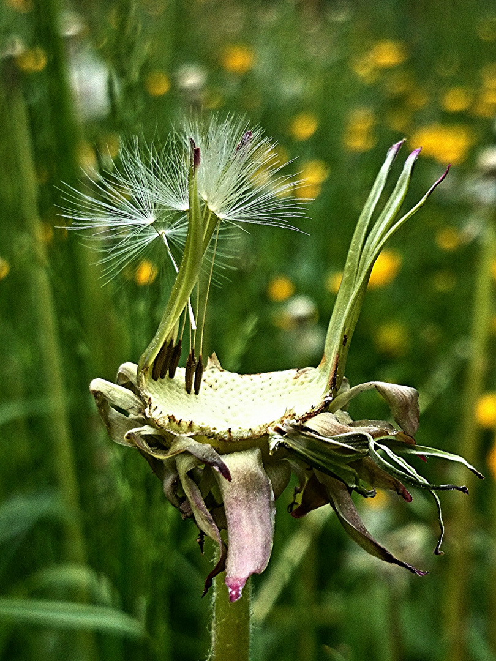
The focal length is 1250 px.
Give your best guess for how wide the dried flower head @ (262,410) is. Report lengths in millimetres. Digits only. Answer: 40
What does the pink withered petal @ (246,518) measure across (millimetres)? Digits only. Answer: 4
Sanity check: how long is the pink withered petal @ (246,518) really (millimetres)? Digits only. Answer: 13
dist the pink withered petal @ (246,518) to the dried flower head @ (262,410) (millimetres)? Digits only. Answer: 15
